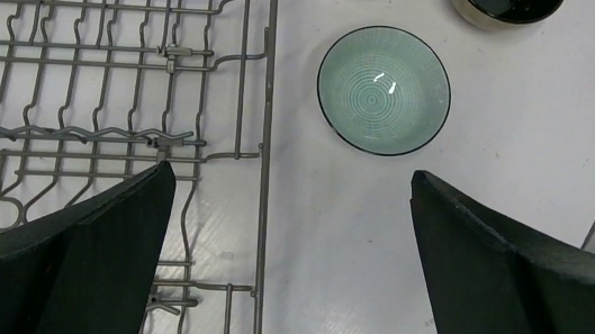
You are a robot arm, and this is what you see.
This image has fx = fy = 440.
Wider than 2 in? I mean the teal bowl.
Yes

